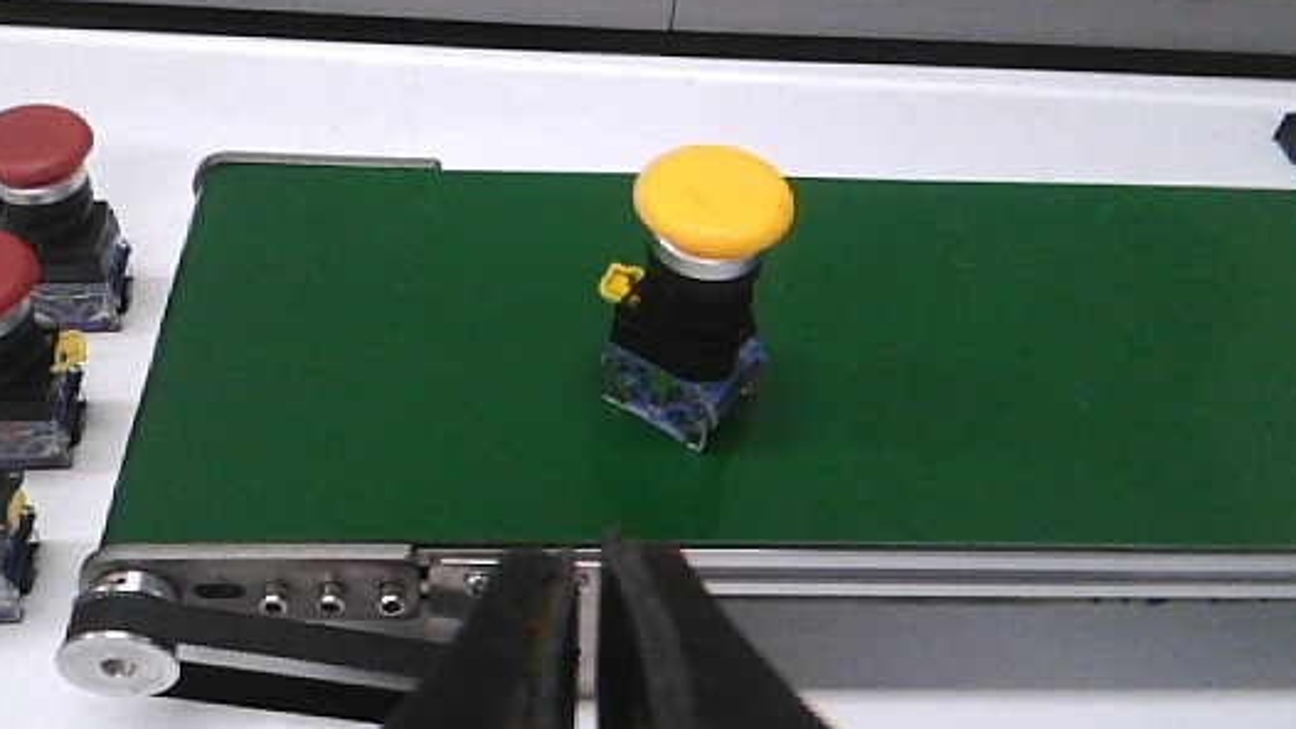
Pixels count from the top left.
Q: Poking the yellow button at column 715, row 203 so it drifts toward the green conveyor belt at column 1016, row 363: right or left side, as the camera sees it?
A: left
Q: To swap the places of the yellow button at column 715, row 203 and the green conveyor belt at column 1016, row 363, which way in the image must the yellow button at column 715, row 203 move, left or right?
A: right
